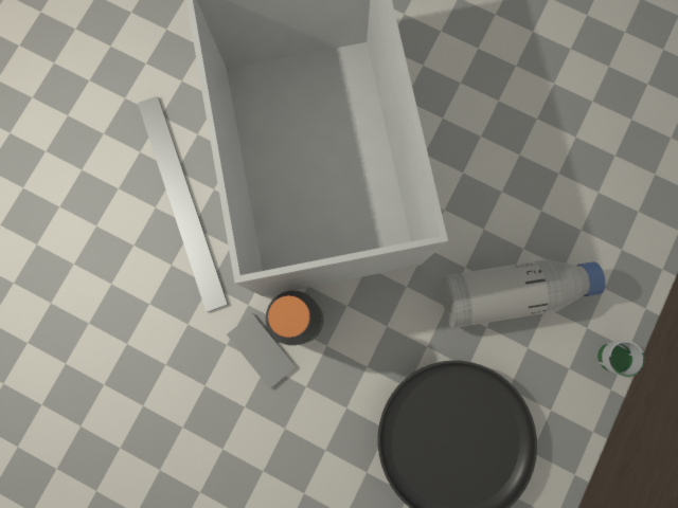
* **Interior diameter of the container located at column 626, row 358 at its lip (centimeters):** 2.8
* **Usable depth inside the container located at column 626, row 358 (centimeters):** 1.9
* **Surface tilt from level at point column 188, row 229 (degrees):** 0
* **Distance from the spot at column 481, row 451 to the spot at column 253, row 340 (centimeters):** 23.0
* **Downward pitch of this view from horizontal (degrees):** 81
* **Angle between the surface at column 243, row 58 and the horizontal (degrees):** 90
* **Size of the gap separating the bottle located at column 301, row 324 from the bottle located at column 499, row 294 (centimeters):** 11.3
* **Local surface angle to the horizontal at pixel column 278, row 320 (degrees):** 0
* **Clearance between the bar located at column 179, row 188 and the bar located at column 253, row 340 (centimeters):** 2.2
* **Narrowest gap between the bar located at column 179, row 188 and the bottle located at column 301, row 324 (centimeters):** 4.8
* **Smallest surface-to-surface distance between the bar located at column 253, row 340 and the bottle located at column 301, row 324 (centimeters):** 0.8
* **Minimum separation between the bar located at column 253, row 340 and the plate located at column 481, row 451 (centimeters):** 8.8
